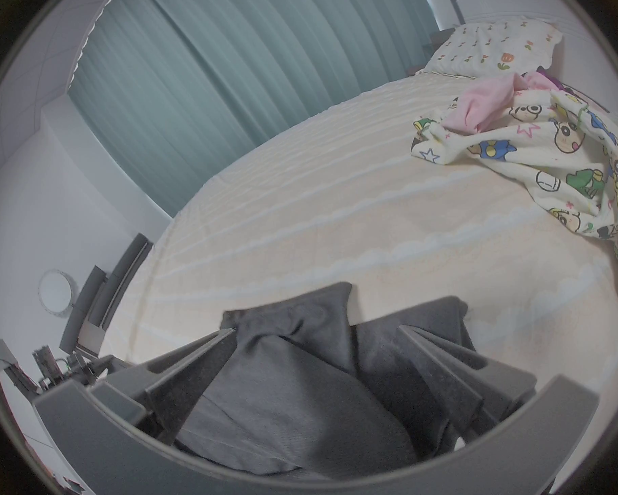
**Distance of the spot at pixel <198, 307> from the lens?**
approximately 23.0 cm

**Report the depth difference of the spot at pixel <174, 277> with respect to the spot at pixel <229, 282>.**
approximately 12.3 cm

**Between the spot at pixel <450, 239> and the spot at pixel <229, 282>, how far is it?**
approximately 25.6 cm

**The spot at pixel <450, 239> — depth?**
approximately 11.9 cm

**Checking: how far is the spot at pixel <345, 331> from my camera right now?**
approximately 10.6 cm

